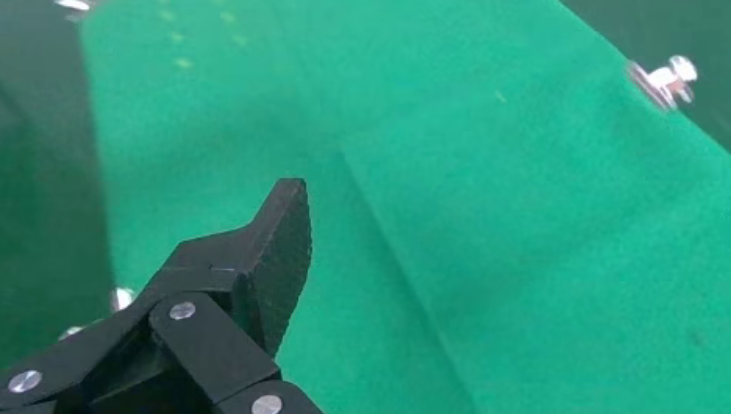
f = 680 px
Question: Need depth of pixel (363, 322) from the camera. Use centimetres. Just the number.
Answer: 63.3

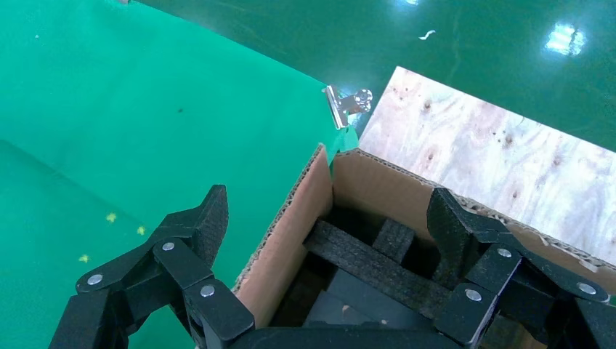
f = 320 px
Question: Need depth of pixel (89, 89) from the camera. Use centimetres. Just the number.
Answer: 55.0

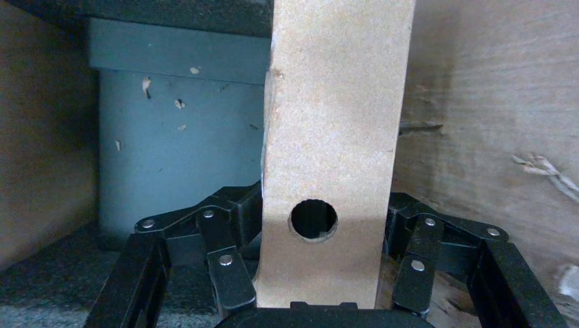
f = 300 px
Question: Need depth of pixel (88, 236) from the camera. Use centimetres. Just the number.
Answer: 30.7

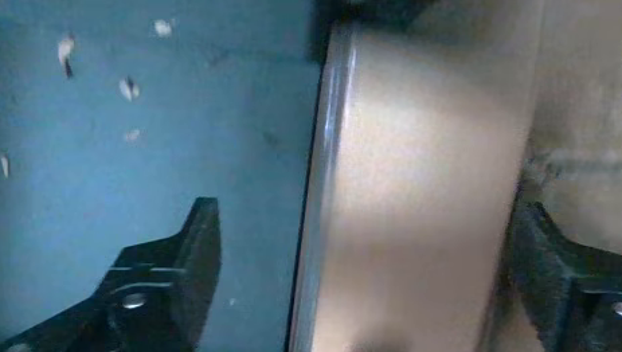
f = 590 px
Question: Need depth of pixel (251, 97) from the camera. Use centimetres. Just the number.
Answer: 28.7

